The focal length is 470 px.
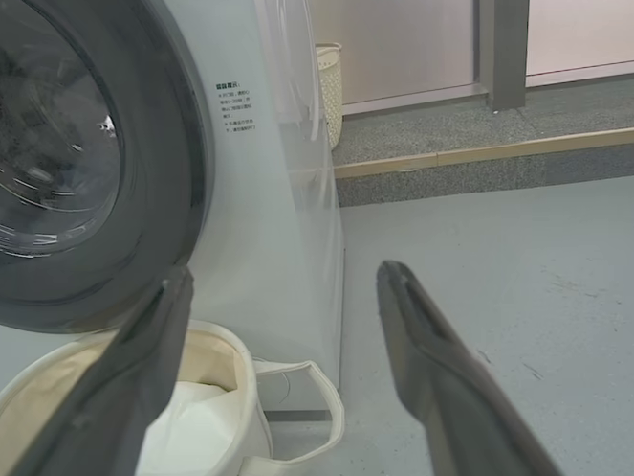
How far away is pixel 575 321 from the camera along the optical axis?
2.534 ft

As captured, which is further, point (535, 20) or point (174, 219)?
point (535, 20)

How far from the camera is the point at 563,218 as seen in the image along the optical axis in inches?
40.10

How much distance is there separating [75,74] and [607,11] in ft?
4.241

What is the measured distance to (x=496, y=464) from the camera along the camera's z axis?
0.227ft

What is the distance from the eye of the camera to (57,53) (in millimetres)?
420

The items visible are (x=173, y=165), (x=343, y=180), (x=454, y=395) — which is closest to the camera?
(x=454, y=395)

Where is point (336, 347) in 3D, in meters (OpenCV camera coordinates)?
(0.025, 0.157, 0.694)

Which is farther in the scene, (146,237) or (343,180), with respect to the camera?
(343,180)

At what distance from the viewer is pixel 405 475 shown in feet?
1.951

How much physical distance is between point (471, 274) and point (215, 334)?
54.9cm

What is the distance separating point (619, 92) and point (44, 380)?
1.395 meters

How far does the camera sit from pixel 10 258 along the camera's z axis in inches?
20.59

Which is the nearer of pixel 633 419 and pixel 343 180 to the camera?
pixel 633 419

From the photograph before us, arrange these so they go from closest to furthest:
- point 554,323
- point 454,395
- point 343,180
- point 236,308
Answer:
1. point 454,395
2. point 236,308
3. point 554,323
4. point 343,180

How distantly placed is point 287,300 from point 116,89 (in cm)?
29.2

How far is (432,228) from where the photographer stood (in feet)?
3.525

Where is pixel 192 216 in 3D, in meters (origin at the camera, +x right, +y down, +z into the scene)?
(-0.123, -0.020, 0.457)

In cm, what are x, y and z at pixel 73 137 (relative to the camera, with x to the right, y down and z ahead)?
(-26.2, -10.7, 48.2)

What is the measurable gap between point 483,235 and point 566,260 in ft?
0.553

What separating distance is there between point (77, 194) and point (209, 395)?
0.951ft

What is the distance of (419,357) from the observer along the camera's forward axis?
0.288ft

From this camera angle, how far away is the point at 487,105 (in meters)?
1.295
